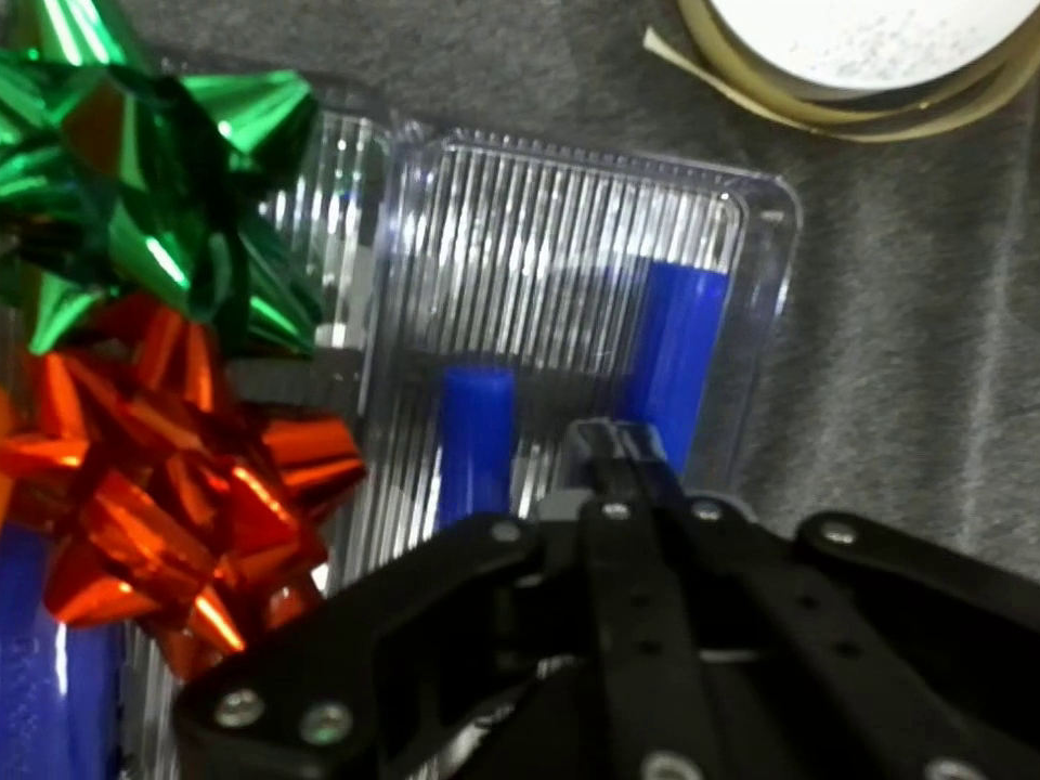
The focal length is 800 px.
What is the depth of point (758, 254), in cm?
18.1
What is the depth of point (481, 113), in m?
0.176
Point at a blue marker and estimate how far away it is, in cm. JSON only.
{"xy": [684, 294], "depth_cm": 16.9}
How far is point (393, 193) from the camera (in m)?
0.177
